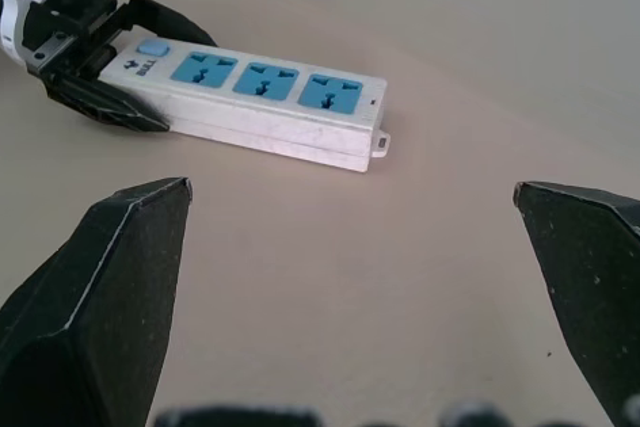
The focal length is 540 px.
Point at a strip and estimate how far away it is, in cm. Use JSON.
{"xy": [258, 95], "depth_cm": 31.8}
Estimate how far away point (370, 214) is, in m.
0.303
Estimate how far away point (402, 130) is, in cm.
35.3
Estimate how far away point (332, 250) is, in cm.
28.2
